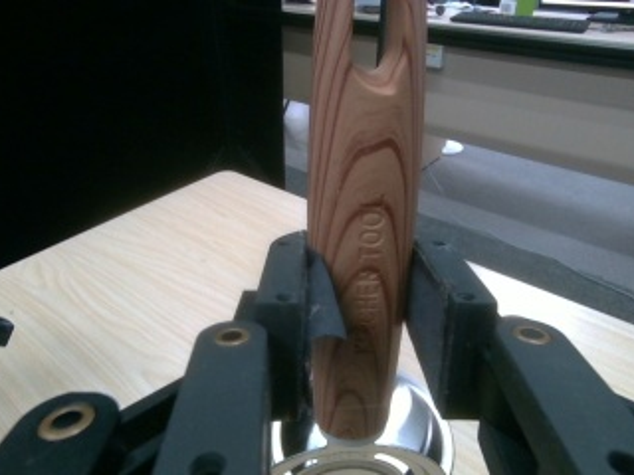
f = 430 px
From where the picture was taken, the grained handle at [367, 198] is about 9 centimeters away.
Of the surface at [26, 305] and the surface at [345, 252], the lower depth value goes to the surface at [345, 252].
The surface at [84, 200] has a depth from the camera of 120 centimeters.
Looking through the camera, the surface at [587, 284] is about 126 centimeters away.
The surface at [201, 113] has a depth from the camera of 138 centimeters.
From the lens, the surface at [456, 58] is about 129 centimeters away.
